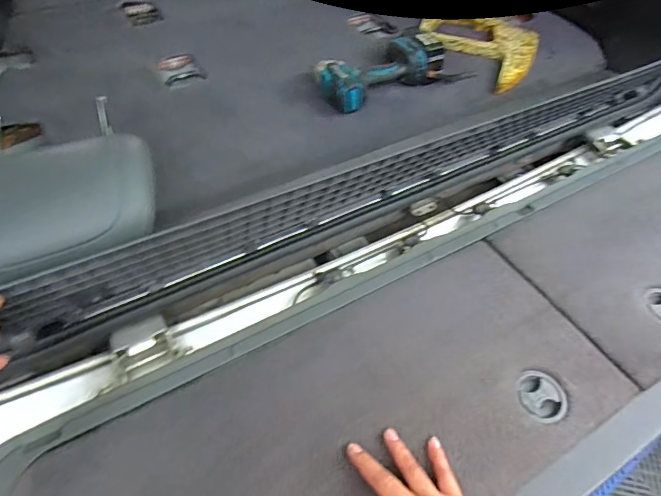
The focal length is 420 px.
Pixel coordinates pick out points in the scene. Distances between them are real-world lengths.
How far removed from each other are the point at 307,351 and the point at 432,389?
148 millimetres

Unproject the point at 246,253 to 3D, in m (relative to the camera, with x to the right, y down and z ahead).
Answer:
(-0.120, 0.007, 0.615)

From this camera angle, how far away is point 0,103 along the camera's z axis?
77.0 centimetres

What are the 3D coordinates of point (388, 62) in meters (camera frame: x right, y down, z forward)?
(0.113, -0.359, 0.816)

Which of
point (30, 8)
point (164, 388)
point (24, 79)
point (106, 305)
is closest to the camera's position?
point (164, 388)

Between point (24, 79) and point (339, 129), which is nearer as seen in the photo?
point (339, 129)

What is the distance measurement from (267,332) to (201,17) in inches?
33.73

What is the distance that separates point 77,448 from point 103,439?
2.6 centimetres

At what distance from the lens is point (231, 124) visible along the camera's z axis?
30.98 inches

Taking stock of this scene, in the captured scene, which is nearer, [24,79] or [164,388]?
[164,388]

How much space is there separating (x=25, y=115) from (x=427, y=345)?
2.520 feet

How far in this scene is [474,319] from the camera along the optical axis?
1.680 feet

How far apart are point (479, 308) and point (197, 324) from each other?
388 millimetres

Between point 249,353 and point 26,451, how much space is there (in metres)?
0.239

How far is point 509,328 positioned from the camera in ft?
1.651

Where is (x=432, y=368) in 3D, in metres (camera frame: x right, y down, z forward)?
(0.117, 0.137, 0.479)

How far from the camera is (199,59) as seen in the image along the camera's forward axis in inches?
36.29

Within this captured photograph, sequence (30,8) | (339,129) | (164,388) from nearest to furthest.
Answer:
(164,388) → (339,129) → (30,8)

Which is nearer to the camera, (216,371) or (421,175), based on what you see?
(216,371)

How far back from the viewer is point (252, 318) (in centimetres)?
61.5

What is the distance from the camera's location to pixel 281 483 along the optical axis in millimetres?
412

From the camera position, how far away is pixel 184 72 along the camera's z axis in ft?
2.928

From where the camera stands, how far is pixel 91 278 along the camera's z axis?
0.467m
